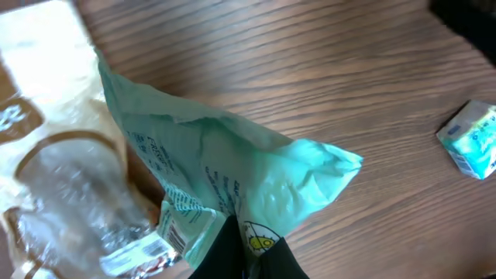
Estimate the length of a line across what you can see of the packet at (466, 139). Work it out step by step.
Real size ~ 7.7 cm
Opposite edges: (466, 104), (466, 173)
Apparent size = 173 - 104 = 69 px
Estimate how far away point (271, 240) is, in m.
0.071
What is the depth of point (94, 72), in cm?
15.5
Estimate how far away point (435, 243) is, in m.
0.334
